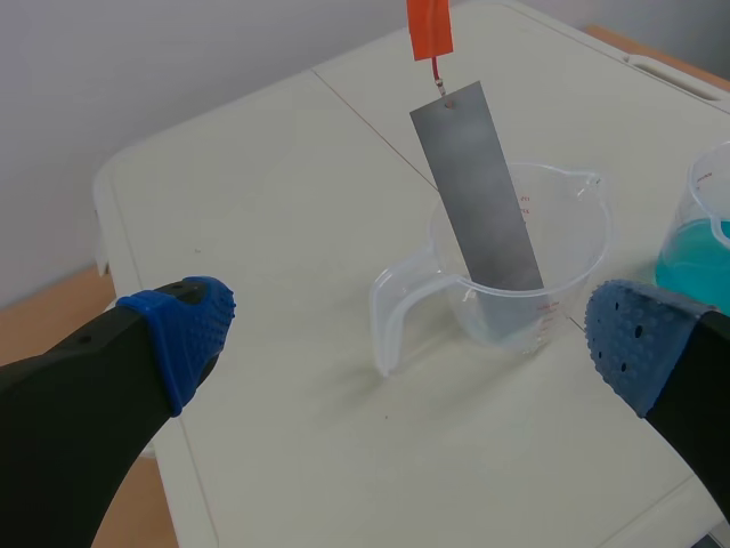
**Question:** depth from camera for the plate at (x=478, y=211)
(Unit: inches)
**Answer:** ~10.3 inches

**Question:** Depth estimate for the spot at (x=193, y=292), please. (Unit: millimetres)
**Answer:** ~96 millimetres

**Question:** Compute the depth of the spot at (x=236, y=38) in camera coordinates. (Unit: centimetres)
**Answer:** ~59.0 centimetres

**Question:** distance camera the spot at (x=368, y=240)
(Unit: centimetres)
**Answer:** ~35.8 centimetres

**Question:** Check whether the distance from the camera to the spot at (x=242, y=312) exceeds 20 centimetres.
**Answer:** yep

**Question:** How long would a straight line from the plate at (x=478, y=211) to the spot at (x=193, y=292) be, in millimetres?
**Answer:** ~200 millimetres

